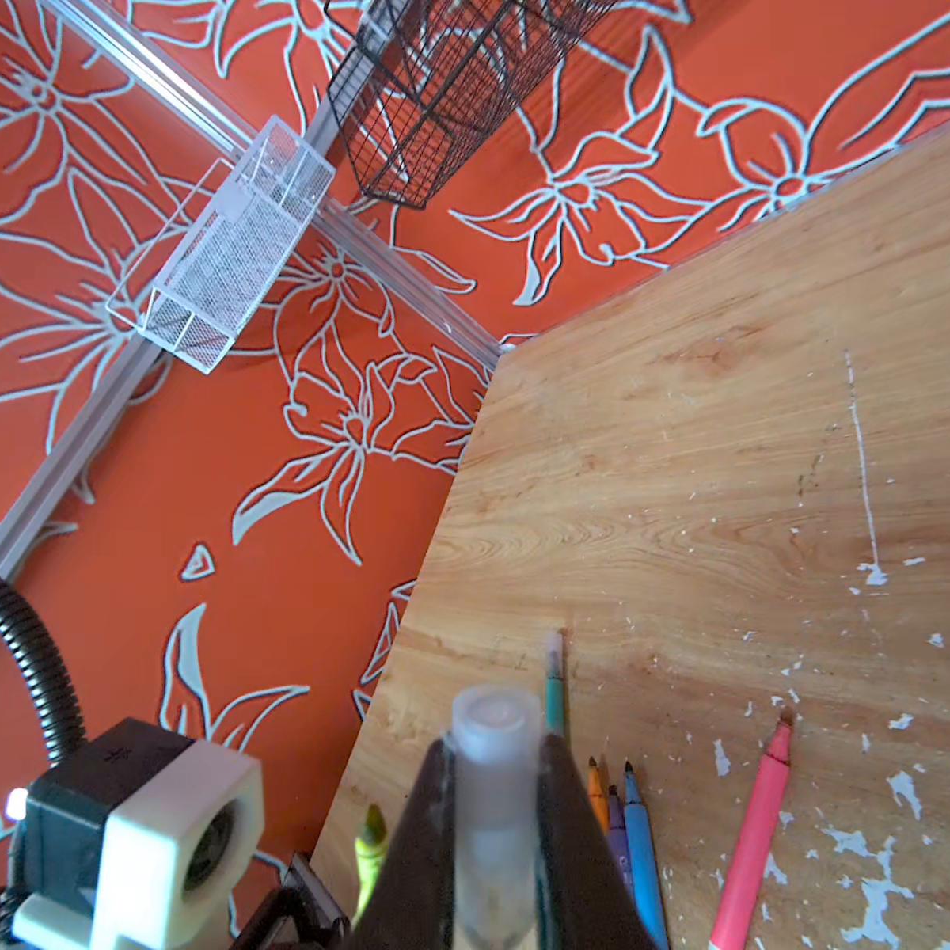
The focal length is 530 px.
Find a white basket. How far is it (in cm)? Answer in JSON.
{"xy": [207, 291], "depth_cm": 54.5}
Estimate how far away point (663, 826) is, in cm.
33.9
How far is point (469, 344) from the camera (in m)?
0.909
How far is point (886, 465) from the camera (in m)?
0.341
